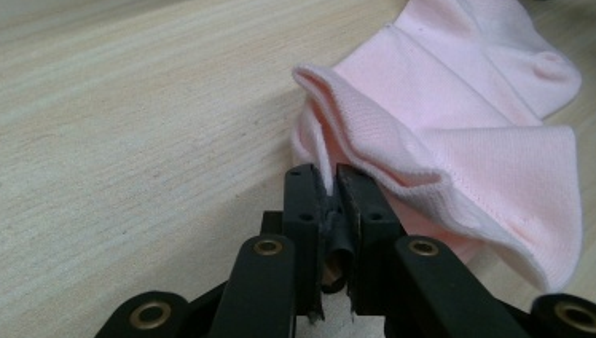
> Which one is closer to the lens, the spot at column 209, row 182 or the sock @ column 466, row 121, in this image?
the spot at column 209, row 182
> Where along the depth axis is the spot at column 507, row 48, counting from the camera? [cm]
17.5 centimeters
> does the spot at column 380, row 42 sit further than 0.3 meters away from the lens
nope
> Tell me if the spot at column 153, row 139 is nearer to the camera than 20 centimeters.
yep
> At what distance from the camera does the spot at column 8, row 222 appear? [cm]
9.0 centimeters
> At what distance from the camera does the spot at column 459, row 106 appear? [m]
0.132 meters
